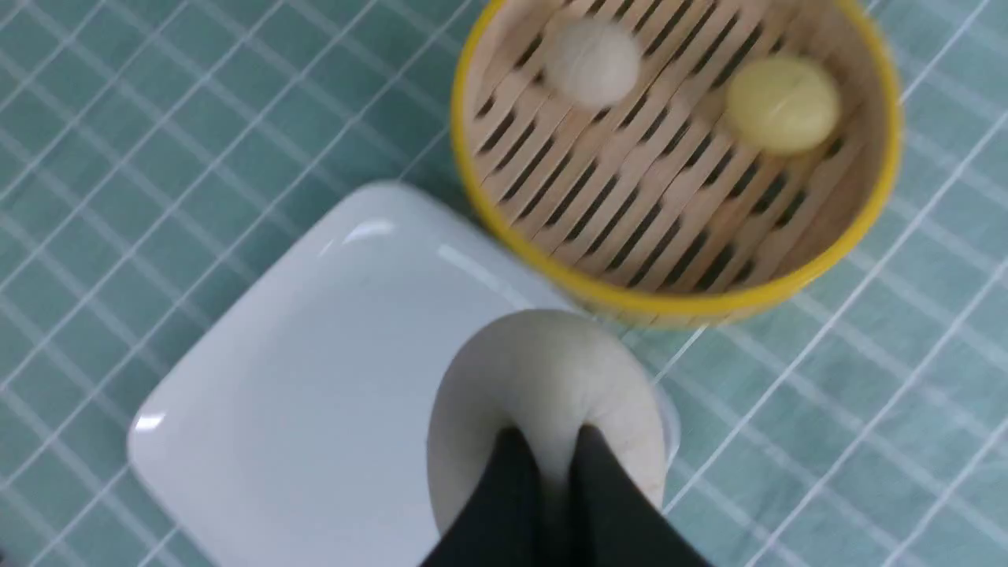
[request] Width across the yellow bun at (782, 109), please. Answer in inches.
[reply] 2.2 in
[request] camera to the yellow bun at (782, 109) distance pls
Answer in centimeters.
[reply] 35.0 cm
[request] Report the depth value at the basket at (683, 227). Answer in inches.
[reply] 14.8 in
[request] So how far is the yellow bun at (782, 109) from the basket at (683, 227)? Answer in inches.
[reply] 2.9 in
